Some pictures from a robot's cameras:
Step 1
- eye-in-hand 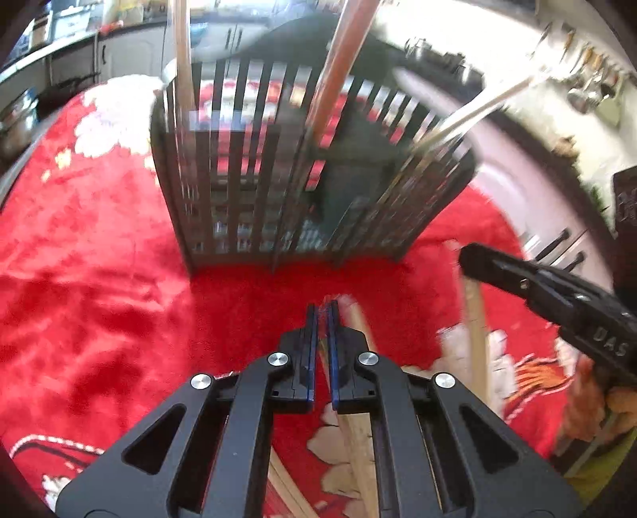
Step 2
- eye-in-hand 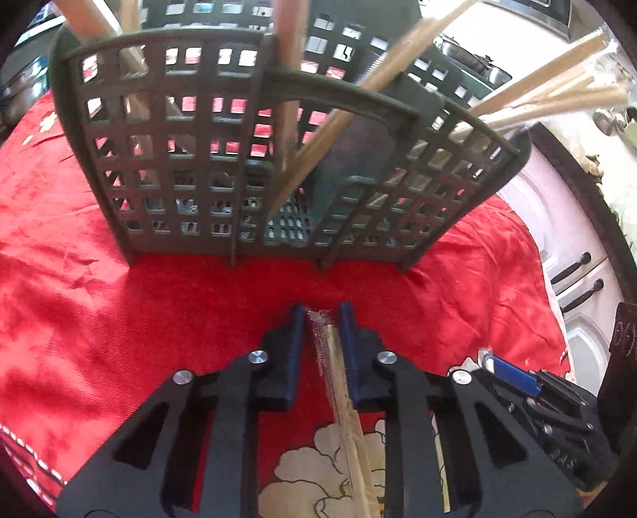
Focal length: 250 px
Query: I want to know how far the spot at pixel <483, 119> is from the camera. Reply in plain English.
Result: It's roughly 74 mm from the lens.
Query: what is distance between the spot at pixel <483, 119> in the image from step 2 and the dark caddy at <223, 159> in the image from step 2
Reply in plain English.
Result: About 103 mm.
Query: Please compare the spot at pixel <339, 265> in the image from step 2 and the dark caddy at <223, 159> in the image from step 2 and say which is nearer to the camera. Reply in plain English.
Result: The nearer one is the dark caddy at <223, 159> in the image from step 2.
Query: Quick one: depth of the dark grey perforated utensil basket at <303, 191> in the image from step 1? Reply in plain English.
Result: The depth is 117 mm.
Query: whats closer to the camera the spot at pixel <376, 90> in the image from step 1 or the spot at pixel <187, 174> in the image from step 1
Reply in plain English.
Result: The spot at pixel <187, 174> in the image from step 1 is closer.
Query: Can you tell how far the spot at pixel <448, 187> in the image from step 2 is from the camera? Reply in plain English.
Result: Its depth is about 96 mm.
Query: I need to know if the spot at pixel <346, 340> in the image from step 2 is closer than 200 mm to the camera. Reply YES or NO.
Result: YES
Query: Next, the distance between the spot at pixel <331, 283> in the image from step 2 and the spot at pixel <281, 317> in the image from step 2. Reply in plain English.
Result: 34 mm or so.
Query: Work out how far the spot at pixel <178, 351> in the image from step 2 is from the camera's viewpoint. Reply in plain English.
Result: I'd estimate 87 mm.
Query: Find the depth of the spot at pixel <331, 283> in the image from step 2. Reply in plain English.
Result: It's roughly 133 mm from the lens.
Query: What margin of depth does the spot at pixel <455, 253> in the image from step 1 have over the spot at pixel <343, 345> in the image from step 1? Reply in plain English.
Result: Just about 138 mm.
